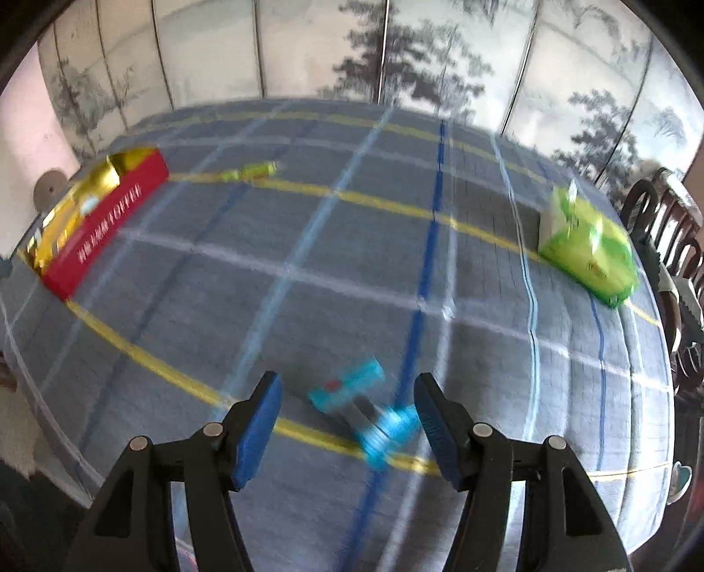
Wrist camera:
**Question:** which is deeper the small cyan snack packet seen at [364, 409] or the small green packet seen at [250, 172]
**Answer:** the small green packet

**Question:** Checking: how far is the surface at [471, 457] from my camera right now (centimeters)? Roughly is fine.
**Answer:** 6 centimeters

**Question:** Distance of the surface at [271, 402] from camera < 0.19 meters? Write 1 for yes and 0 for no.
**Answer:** 1

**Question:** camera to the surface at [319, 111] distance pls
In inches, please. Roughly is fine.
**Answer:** 16 inches

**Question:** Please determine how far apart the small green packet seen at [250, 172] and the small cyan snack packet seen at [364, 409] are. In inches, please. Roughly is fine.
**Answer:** 10 inches

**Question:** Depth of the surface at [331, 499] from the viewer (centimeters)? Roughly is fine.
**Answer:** 13 centimeters

